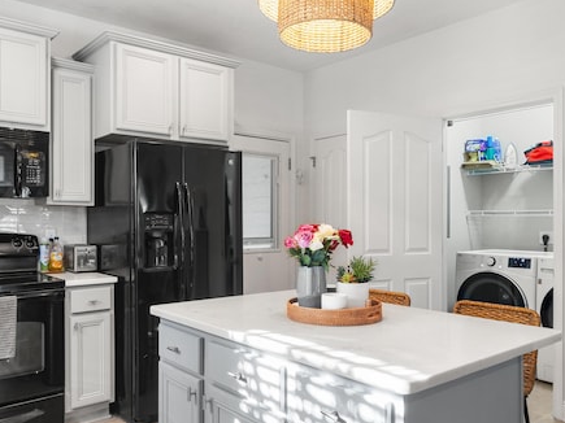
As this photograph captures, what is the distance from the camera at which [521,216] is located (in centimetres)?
498

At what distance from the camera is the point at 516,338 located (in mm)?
1735

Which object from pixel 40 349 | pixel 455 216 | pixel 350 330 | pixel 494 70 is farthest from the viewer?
pixel 455 216

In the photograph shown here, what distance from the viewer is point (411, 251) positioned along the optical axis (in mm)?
3918

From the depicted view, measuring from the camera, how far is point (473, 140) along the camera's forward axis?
4.95m

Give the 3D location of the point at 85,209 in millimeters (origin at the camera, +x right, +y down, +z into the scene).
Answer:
(-1410, -14, 3757)

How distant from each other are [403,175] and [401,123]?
38cm

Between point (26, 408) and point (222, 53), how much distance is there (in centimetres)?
309

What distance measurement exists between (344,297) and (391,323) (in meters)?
0.20

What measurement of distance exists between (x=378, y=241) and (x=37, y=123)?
2379mm

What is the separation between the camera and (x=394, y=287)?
3819mm

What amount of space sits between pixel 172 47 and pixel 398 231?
2.06 meters

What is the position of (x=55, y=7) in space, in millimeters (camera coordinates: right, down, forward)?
(-1551, -1395, 3582)

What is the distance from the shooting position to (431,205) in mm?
4006

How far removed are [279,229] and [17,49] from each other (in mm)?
2637

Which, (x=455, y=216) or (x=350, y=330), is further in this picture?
(x=455, y=216)

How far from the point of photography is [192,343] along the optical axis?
2019 mm

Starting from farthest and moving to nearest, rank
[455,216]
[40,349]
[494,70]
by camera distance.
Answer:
[455,216]
[494,70]
[40,349]

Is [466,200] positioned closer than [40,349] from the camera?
No

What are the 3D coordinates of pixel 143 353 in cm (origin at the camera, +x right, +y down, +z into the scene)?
(-85, 87, 324)

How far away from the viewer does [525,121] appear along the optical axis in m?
5.00

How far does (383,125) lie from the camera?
12.5ft

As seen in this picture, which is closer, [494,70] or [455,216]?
[494,70]
